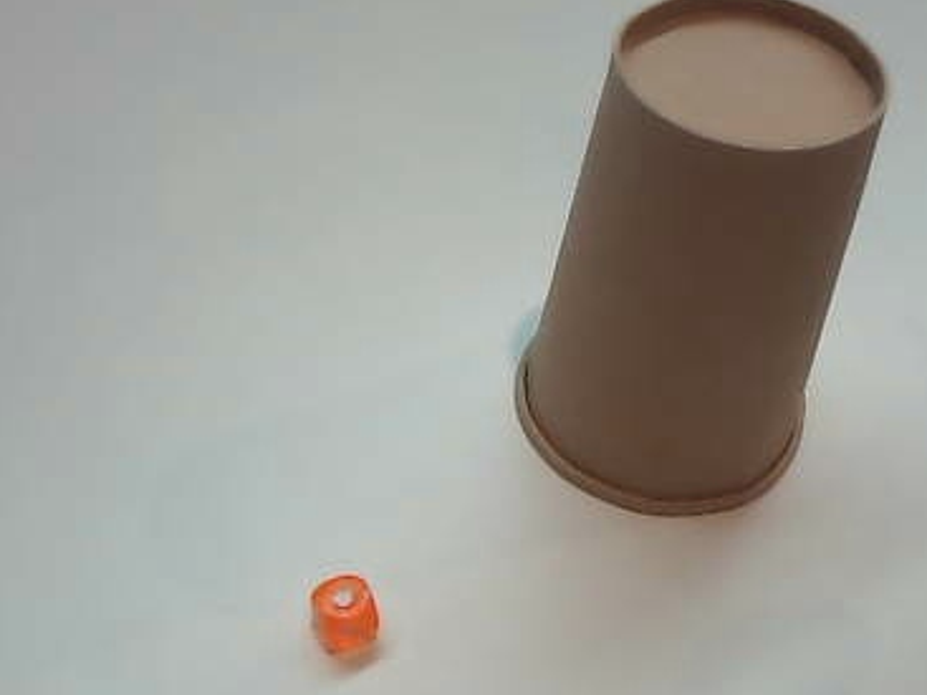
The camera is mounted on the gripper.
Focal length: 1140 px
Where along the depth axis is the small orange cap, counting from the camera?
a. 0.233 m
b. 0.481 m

a

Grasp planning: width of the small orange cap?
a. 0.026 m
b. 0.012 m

b

